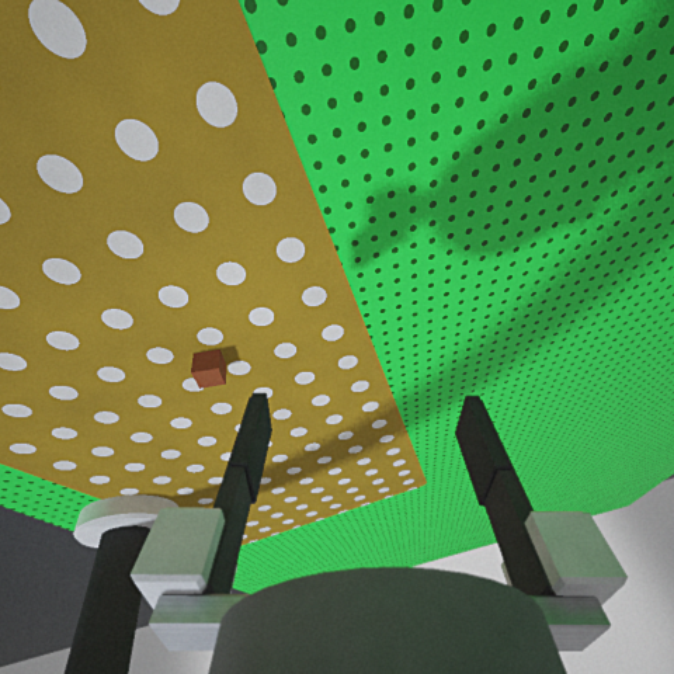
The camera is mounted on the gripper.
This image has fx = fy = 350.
forward gap from the jaw tips along the approach axis to the block seen at (208, 368) - 71 millimeters
end effector to the surface at (142, 229) axial - 67 millimeters
the surface at (238, 62) approach-axis distance ahead of gripper - 65 millimeters
the surface at (266, 371) distance from fingertips - 131 millimeters
sideways alignment to the block seen at (208, 368) - left by 92 millimeters
sideways move to the surface at (238, 62) - left by 47 millimeters
